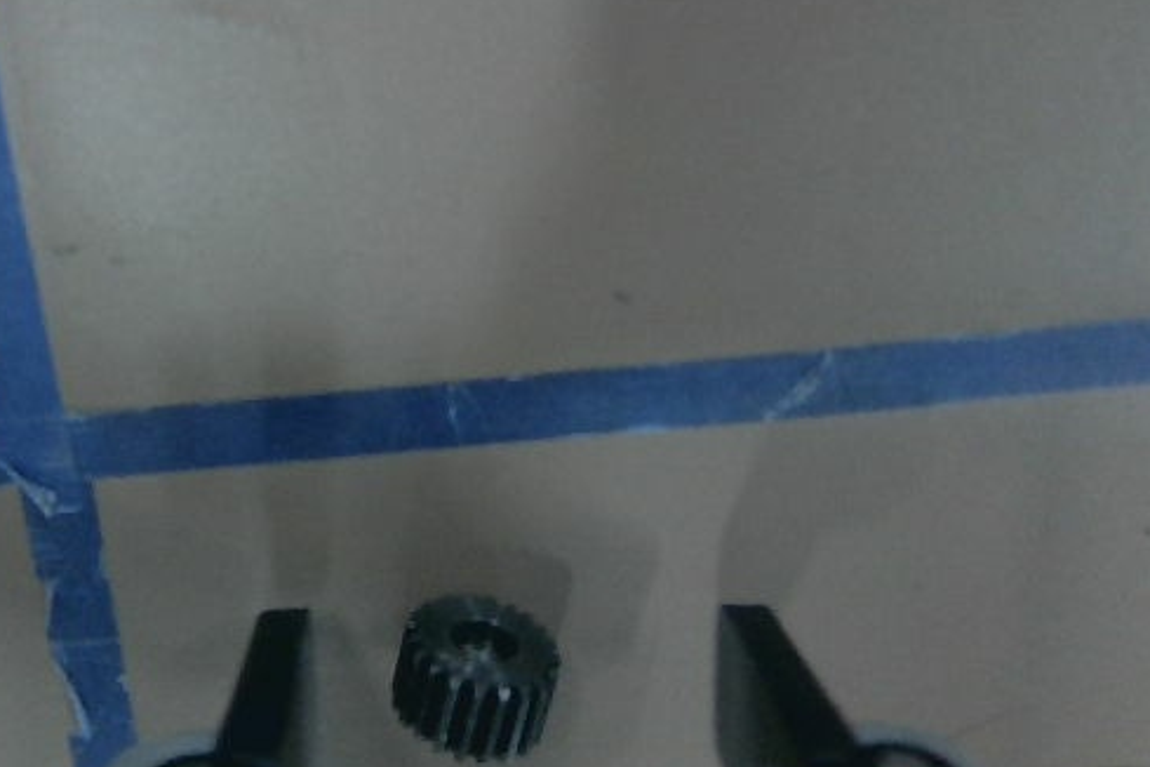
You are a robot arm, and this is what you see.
> In the real world, how wide is the gear?
2.2 centimeters.
